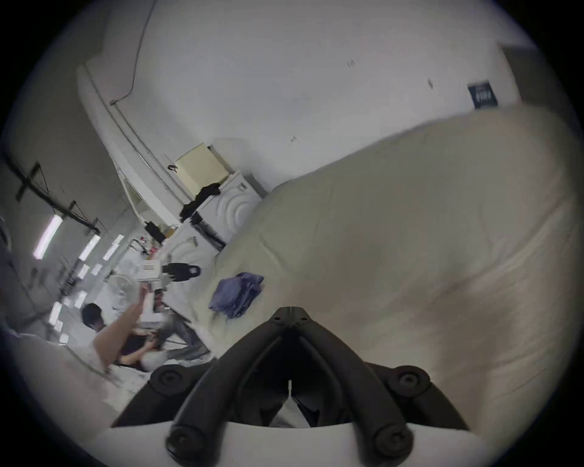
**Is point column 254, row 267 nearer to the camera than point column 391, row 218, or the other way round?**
point column 391, row 218

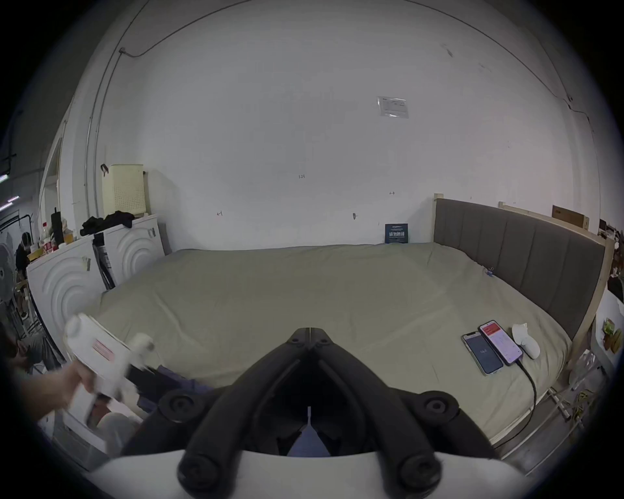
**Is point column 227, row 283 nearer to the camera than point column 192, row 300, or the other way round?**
point column 192, row 300

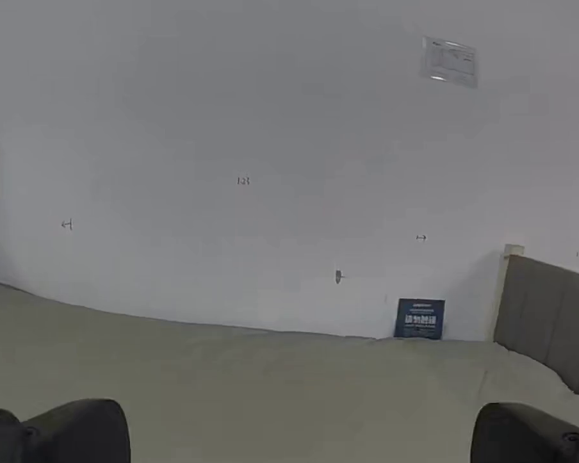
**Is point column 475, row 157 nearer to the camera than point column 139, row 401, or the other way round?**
point column 139, row 401

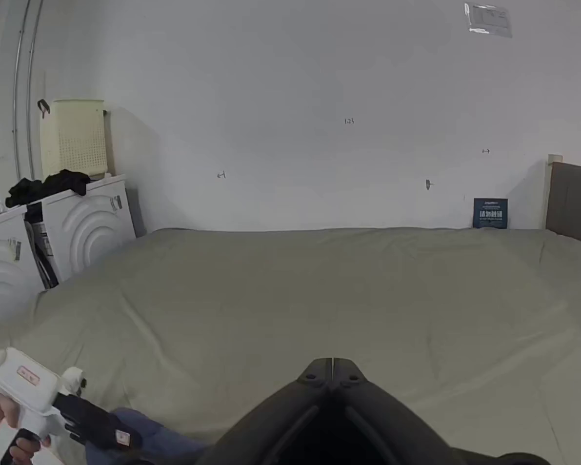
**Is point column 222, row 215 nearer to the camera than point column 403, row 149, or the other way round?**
point column 403, row 149

